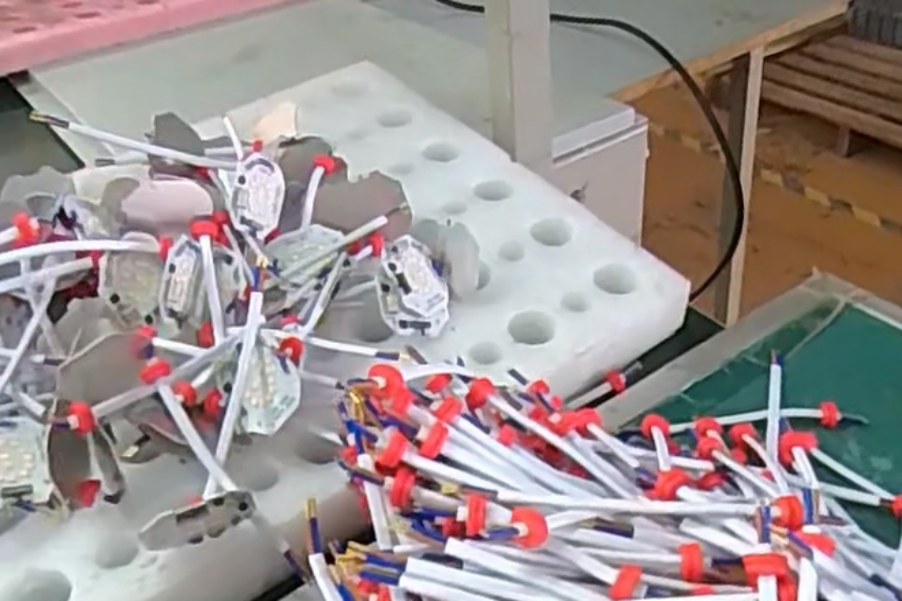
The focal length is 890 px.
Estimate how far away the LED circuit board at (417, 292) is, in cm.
51.4
